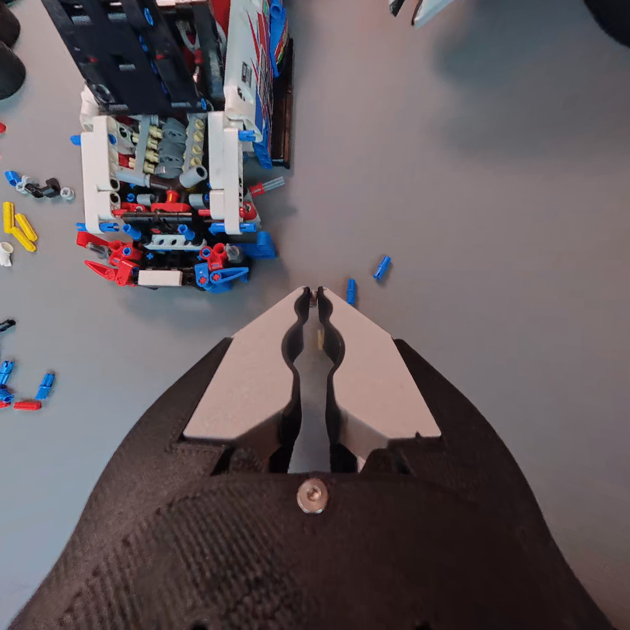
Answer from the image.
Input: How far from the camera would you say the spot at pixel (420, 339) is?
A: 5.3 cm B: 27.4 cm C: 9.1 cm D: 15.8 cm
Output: D: 15.8 cm
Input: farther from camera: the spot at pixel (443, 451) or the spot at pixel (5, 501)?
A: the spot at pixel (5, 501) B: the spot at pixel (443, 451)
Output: A: the spot at pixel (5, 501)
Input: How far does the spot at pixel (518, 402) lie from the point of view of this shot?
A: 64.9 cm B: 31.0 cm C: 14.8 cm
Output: C: 14.8 cm
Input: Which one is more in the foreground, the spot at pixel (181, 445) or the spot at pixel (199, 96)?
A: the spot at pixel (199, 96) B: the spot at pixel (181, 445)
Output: B: the spot at pixel (181, 445)
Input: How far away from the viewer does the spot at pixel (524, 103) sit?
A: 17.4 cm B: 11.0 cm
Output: A: 17.4 cm
